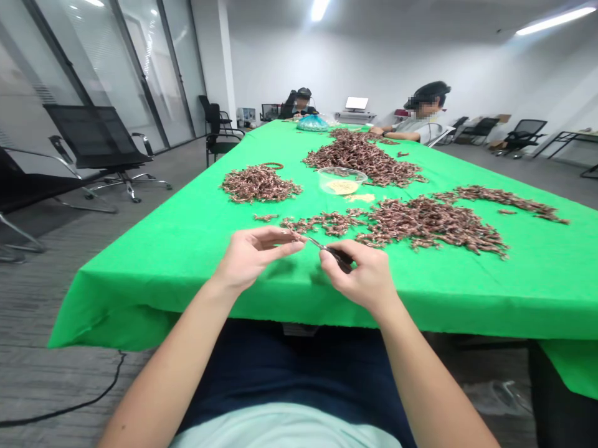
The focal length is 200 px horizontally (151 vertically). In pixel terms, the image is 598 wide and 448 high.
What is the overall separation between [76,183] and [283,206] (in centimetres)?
237.4

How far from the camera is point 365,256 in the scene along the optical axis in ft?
0.84

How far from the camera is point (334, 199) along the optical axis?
1.798 feet

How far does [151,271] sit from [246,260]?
0.15m

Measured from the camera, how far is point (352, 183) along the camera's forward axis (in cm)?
60.0

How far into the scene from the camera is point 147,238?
321mm

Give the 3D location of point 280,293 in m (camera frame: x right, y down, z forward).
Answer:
(-0.029, 0.140, 0.301)

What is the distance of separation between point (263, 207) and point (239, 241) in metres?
0.22

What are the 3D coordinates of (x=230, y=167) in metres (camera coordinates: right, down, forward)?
(-0.238, -0.262, 0.667)

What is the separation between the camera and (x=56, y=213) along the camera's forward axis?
1.33m

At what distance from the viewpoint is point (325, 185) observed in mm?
596

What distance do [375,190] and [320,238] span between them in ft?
1.19

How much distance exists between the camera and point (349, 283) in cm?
24.7

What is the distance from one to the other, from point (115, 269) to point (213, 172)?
46.3 centimetres

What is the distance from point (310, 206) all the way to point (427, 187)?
18.05 inches

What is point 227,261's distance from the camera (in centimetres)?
24.2

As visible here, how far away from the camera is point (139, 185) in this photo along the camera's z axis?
1.84 meters

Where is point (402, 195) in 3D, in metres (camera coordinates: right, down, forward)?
(0.306, -0.112, 0.616)
